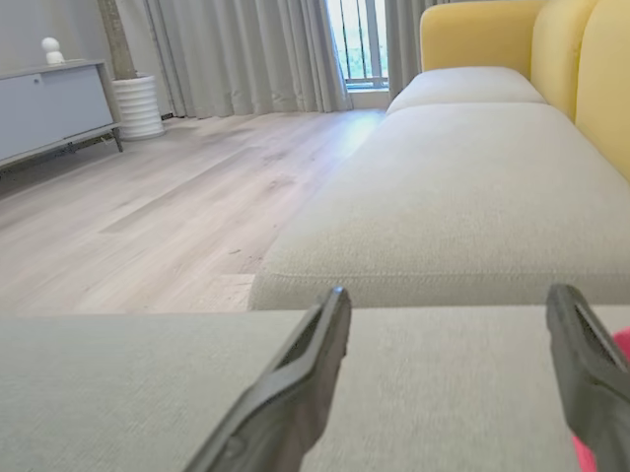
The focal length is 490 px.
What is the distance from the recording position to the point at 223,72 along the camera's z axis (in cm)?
389.8

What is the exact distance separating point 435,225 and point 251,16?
3.48 metres

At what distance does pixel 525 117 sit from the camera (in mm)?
1150

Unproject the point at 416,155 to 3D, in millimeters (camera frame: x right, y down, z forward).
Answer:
(187, -152, 897)

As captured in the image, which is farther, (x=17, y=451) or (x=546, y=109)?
(x=546, y=109)

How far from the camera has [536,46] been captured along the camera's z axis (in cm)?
216.3

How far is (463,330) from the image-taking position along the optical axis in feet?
1.20

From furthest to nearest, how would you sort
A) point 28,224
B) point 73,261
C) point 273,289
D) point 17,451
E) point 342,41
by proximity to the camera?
point 342,41
point 28,224
point 73,261
point 273,289
point 17,451

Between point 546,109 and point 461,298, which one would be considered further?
point 546,109

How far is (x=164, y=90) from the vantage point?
13.277 ft

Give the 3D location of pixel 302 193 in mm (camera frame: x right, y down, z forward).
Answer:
(-42, -165, 1990)

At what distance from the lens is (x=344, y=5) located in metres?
3.62

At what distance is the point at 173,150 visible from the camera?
9.865 feet

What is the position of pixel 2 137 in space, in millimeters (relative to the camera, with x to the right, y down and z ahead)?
(-1279, -408, 2411)

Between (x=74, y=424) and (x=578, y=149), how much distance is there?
0.88 meters

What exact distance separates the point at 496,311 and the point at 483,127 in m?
0.78

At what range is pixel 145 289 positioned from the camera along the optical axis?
140.1 centimetres

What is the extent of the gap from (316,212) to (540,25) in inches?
76.00

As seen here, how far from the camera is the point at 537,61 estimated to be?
2.06m

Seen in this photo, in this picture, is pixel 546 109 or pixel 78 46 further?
pixel 78 46

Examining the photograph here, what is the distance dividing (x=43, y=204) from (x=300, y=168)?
40.59 inches

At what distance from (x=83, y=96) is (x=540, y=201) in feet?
8.95

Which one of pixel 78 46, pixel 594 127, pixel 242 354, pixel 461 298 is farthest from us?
pixel 78 46
